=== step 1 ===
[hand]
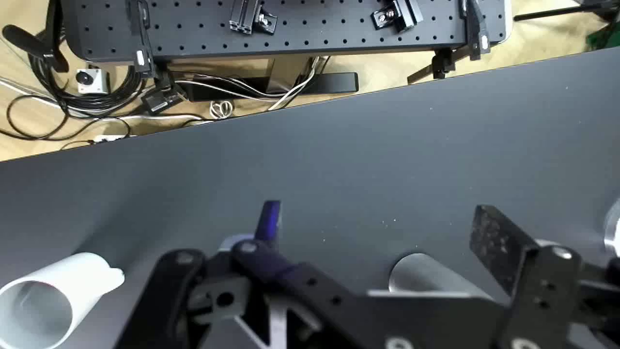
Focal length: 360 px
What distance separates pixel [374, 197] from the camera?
22.9 inches

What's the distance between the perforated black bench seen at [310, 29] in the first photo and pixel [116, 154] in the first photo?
13.9 inches

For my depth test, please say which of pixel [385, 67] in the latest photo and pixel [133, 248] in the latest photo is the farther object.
Pixel [385, 67] in the latest photo

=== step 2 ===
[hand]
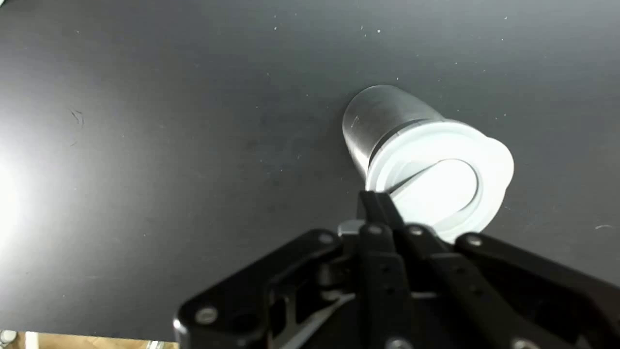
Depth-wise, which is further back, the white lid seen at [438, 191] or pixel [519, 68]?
Pixel [519, 68]

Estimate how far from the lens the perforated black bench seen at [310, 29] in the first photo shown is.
22.8 inches

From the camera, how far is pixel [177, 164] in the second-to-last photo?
20.7 inches

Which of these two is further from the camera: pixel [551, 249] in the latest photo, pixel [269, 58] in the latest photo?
Pixel [551, 249] in the latest photo

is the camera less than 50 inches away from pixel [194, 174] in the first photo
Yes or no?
Yes

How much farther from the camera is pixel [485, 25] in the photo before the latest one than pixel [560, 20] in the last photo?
6.1 inches

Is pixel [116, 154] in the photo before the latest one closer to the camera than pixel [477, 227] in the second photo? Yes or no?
No

